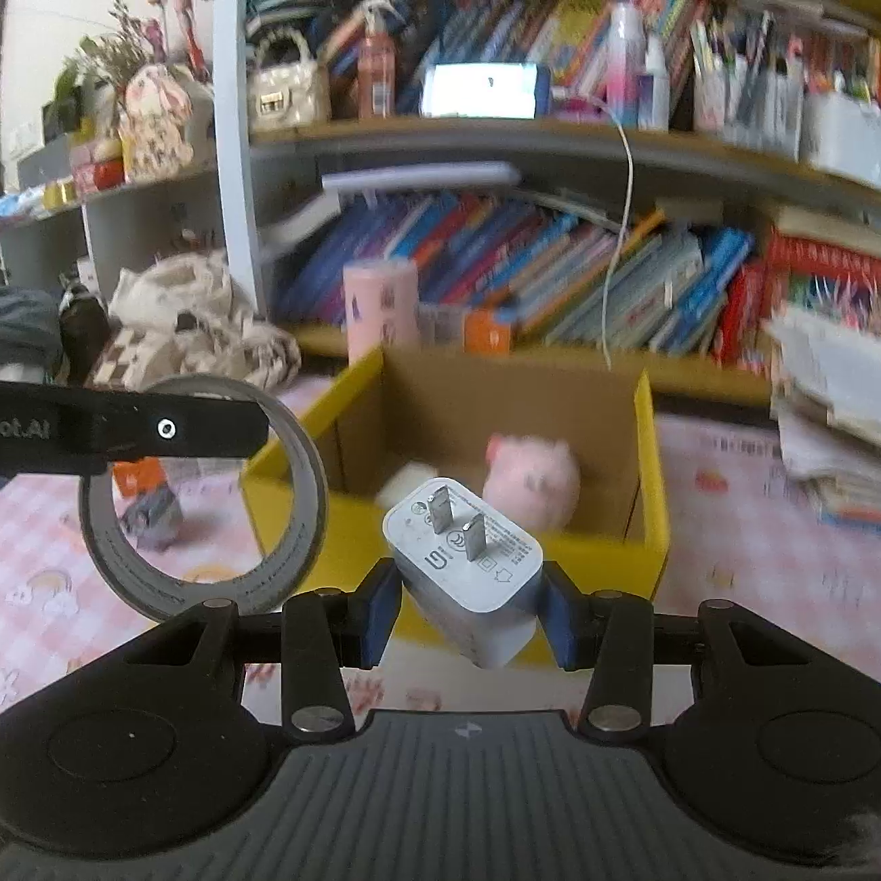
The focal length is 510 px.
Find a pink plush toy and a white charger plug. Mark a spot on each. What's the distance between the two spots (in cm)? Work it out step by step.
Pink plush toy: pixel (533, 484), depth ≈ 34.9 cm
White charger plug: pixel (472, 570), depth ≈ 11.8 cm
Difference in the image plane ≈ 4.6 cm
Depth difference = 34.9 - 11.8 = 23.1 cm
Distance = sqrt(difference in the image plane^2 + depth difference^2) = sqrt(4.6^2 + 23.1^2) = 23.6 cm
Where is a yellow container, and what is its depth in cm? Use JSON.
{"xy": [397, 408], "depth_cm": 47.3}
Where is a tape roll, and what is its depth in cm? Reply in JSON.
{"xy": [152, 591], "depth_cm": 12.5}
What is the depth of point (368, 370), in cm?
42.6
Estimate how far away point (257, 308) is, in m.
0.624
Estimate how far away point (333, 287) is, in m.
0.681
